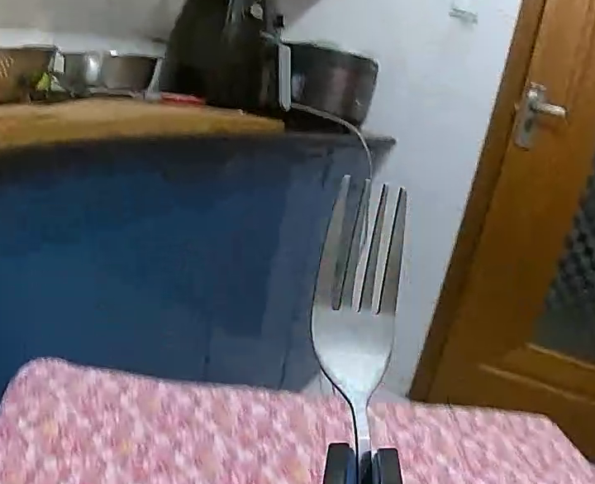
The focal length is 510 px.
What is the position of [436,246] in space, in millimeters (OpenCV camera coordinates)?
(413, 10, 1483)

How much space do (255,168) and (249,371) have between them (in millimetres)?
468

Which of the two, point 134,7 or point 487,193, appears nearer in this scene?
point 134,7

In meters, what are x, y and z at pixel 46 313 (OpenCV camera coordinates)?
(-0.287, 0.069, 0.526)

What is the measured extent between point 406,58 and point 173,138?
996 mm

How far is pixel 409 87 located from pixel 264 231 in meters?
0.74

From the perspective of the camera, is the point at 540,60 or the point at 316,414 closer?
the point at 316,414

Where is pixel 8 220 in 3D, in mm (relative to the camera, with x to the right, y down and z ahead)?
(-287, -33, 448)

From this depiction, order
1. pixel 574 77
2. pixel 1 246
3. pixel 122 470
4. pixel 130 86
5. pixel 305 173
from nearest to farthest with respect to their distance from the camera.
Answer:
pixel 122 470
pixel 1 246
pixel 130 86
pixel 305 173
pixel 574 77

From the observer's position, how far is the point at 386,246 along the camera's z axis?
0.17 metres

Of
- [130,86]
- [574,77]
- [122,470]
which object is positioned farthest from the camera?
[574,77]

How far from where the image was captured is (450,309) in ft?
4.80

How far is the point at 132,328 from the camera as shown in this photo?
2.242ft

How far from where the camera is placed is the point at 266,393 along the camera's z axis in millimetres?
467

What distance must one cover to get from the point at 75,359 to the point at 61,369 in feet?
0.53

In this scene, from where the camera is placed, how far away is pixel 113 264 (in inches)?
24.26

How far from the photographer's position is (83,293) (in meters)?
0.58

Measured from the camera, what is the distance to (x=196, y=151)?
2.314 ft

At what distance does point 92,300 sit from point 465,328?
1.14m

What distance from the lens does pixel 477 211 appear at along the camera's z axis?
54.47 inches

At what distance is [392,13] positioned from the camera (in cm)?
141.4

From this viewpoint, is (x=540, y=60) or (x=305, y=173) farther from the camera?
(x=540, y=60)

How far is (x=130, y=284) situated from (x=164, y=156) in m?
0.17
